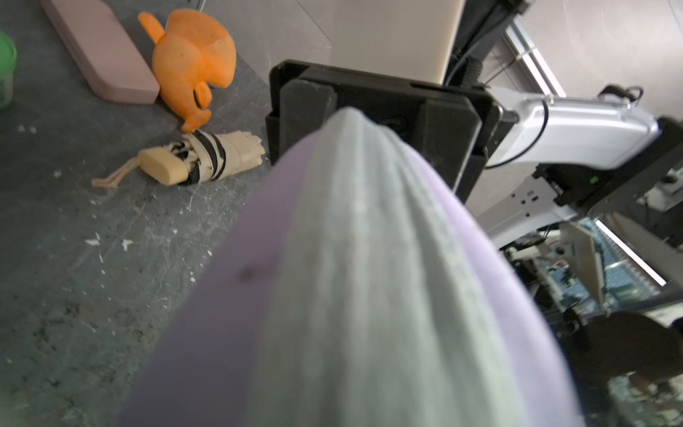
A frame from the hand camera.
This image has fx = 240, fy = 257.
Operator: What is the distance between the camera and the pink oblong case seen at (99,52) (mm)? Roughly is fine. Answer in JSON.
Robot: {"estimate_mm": 305}
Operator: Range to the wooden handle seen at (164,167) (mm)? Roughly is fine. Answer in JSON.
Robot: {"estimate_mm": 276}
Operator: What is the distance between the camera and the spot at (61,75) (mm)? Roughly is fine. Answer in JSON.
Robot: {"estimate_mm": 287}
